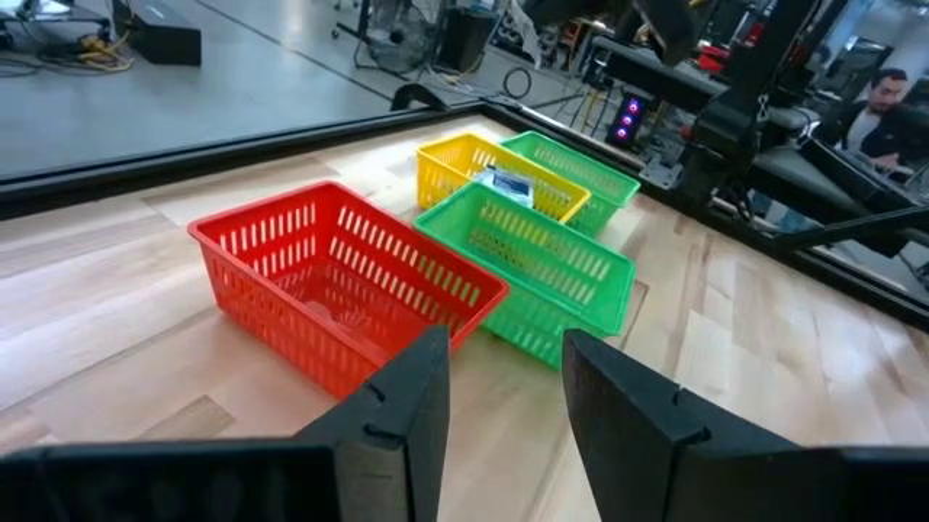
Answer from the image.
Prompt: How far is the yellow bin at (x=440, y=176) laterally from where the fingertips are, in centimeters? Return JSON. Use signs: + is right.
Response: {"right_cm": -3.9}

